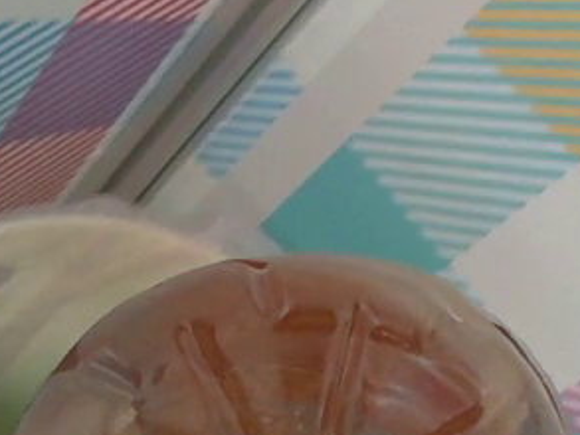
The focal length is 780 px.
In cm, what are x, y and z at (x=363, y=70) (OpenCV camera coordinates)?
(3.9, -7.9, 41.8)

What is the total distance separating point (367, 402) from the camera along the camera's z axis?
72 millimetres

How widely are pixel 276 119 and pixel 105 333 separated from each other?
38.1 centimetres

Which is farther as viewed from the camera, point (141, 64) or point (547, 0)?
point (141, 64)

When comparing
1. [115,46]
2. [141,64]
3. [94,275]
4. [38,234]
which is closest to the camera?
[38,234]

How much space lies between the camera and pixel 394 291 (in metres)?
0.080

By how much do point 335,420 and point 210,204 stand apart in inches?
16.64

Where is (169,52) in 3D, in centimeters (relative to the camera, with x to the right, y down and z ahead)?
(-6.7, -9.1, 42.7)

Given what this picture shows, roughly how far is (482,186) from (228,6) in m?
0.163

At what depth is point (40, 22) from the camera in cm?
32.4

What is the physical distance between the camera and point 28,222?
0.302 metres

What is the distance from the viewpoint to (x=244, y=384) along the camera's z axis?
0.238 feet

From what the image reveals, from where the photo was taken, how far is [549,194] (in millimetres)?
384

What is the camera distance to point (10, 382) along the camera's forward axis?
1.302 feet

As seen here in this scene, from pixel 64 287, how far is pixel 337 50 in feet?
0.626

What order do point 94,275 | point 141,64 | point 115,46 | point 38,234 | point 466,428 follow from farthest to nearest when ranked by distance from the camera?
point 141,64, point 115,46, point 94,275, point 38,234, point 466,428

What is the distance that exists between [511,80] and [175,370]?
0.339 meters

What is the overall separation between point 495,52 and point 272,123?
5.33 inches

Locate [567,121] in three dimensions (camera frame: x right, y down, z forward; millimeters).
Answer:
(132, -46, 372)

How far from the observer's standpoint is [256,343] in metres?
0.075

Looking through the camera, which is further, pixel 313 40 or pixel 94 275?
pixel 313 40

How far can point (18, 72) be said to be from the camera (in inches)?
13.58

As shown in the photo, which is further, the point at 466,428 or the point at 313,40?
the point at 313,40
